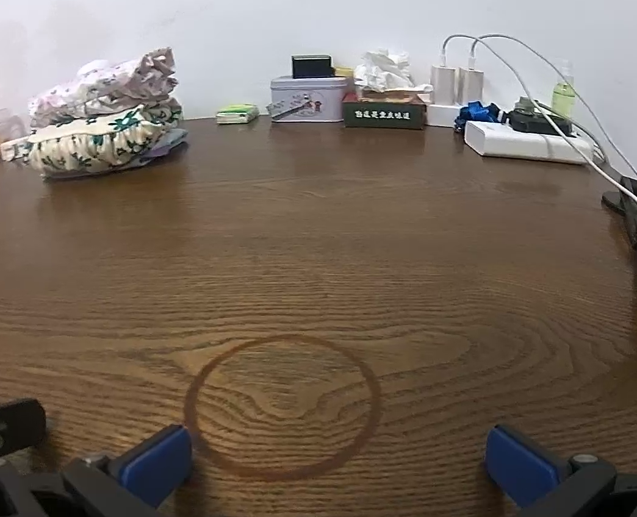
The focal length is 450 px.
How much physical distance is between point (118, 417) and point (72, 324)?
85 mm

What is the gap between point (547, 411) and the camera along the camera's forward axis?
0.16 m

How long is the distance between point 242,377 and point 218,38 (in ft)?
2.10

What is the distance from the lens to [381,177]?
40.6 cm

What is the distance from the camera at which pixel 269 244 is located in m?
0.29

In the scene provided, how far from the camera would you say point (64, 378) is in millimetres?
187

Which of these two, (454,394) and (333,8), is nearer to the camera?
(454,394)

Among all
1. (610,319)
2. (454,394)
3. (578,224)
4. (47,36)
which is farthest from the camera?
(47,36)

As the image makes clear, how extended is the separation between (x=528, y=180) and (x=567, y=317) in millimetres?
238

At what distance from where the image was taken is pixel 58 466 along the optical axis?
143 mm

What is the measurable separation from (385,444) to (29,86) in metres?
0.93

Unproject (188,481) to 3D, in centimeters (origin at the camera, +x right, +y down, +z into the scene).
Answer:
(-4.6, 7.6, 14.0)

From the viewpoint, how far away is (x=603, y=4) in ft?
1.72

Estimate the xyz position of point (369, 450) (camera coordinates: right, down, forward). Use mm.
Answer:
(18, 68, 151)

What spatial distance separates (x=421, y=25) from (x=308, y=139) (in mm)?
276

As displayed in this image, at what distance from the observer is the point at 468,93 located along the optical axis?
598 millimetres

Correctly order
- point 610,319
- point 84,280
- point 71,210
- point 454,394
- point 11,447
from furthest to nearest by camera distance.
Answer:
point 71,210
point 84,280
point 610,319
point 454,394
point 11,447

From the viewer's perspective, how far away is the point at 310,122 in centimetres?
63.1

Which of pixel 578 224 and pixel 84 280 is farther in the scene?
pixel 578 224

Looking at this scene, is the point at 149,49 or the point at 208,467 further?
the point at 149,49

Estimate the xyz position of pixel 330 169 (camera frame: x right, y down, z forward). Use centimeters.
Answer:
(1.1, -8.5, 42.7)

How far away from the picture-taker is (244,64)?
68.0 cm

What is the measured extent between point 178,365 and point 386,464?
0.10m
